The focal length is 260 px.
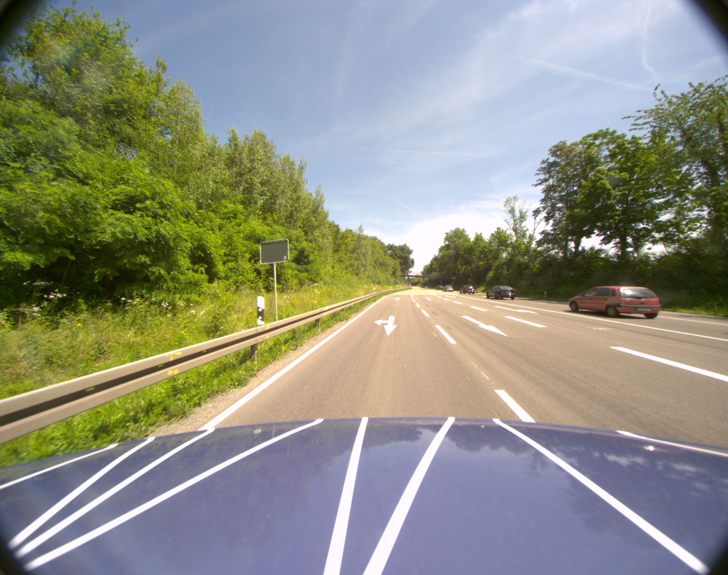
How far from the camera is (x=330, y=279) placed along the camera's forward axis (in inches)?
1066

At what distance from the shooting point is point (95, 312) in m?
6.48

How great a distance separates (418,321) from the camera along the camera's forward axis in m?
11.9

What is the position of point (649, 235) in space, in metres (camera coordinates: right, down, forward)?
(26.18, -5.06, 23.59)

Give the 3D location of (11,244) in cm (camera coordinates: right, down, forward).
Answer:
(-645, -83, 466)

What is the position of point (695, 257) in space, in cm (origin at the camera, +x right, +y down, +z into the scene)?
(2304, -231, 1787)

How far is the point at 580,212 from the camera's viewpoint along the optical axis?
27600 mm

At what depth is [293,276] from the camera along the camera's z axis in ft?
66.5

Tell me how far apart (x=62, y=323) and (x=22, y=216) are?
260 centimetres

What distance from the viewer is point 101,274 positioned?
6.16 m

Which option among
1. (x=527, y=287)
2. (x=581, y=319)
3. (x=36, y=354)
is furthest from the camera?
(x=527, y=287)

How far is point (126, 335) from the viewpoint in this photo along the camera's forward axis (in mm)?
5454

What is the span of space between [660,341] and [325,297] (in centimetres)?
1619

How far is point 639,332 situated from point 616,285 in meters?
21.4

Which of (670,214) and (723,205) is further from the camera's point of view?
(670,214)

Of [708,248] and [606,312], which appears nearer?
[606,312]

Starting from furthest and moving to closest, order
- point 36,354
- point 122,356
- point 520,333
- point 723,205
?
point 723,205 > point 520,333 > point 122,356 > point 36,354

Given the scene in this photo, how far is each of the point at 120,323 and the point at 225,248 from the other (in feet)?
21.5

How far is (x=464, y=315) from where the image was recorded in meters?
13.8

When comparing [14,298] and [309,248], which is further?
[309,248]

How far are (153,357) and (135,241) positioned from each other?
2562mm

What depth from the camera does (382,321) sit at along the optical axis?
1195 centimetres

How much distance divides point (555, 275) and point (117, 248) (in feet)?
136
